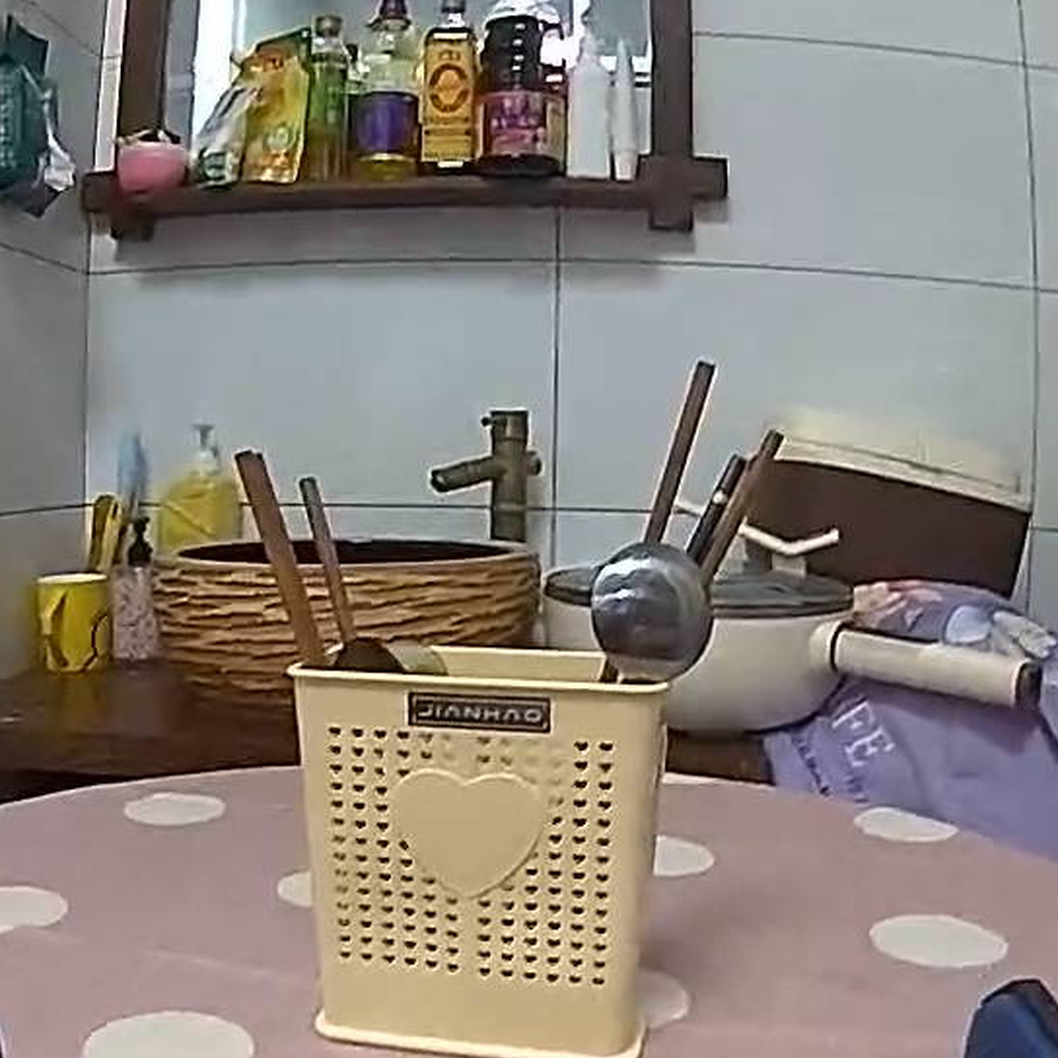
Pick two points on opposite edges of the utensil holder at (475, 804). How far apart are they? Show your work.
Actual size: about 13.0 cm
Opposite edges: (312, 844), (650, 865)
Size in pixels = sqrt((650 - 312)^2 + (865 - 844)^2) = 339 px
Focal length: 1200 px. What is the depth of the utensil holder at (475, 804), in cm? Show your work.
Distance = focal length * actual size / size in pixels = 1200 * 13.0 / 339 = 46.0 cm
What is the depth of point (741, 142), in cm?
133.0
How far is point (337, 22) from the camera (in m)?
1.298
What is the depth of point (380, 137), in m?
1.278
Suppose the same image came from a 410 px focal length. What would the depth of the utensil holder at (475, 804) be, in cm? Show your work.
Distance = focal length * actual size / size in pixels = 410 * 13.0 / 339 = 15.7 cm
